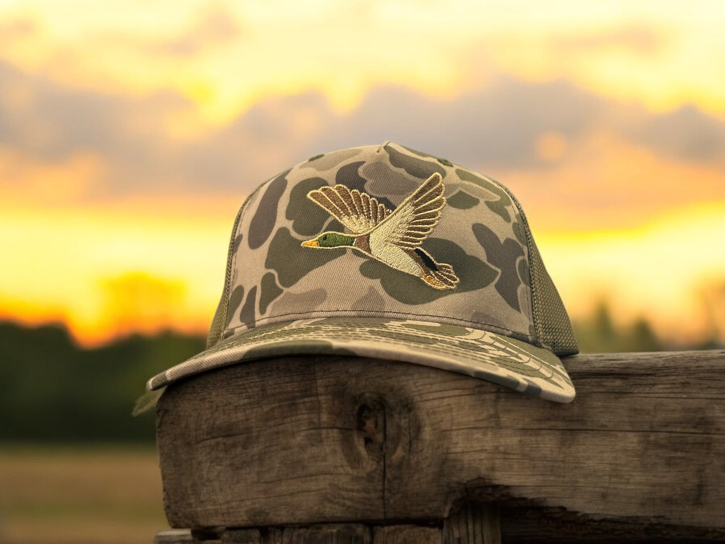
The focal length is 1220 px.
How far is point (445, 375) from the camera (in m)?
0.538
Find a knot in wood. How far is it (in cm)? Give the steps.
Pixel: (372, 425)
Endpoints: (368, 395), (376, 460)
Span in pixels = √((376 - 368)² + (460 - 395)²) = 65 px
True span ≈ 2.9 cm
Distance = focal length × true span / span in pixels = 1220 × 2.9 / 65 = 54.4 cm
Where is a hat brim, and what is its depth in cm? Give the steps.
Pixel: (393, 346)
Endpoints: (152, 378), (561, 363)
Span in pixels = √((561 - 152)² + (378 - 363)²) = 409 px
True span ≈ 18.3 cm
Distance = focal length × true span / span in pixels = 1220 × 18.3 / 409 = 54.6 cm
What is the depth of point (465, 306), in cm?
58.7
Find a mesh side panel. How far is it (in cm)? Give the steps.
Pixel: (550, 308)
Endpoints: (526, 229), (563, 355)
Span in pixels = √((563 - 526)² + (355 - 229)²) = 131 px
True span ≈ 6.7 cm
Distance = focal length × true span / span in pixels = 1220 × 6.7 / 131 = 62.4 cm
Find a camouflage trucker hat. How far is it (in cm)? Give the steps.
Pixel: (391, 273)
Endpoints: (228, 255), (556, 293)
Span in pixels = √((556 - 228)² + (293 - 255)²) = 330 px
True span ≈ 16.3 cm
Distance = focal length × true span / span in pixels = 1220 × 16.3 / 330 = 60.3 cm
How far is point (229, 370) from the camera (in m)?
0.564
